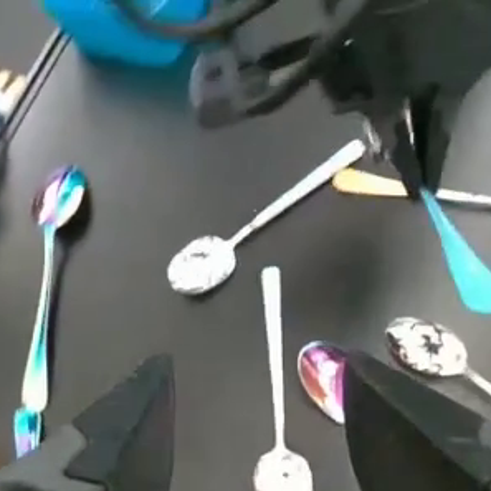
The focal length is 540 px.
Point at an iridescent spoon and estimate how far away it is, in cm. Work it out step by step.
Location: (58, 199)
Edges: (14, 441), (63, 169)
Apparent size = sqrt((63 - 14)^2 + (441 - 169)^2) = 276 px
Real size ≈ 22.2 cm
Distance from the camera = focal length * real size / apparent size = 540 * 22.2 / 276 = 43.4 cm
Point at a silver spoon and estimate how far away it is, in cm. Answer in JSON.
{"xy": [281, 473], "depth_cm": 34.9}
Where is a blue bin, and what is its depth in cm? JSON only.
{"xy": [124, 40], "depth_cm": 46.0}
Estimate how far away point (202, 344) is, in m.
0.395
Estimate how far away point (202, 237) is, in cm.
42.2
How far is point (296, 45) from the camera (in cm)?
23.0
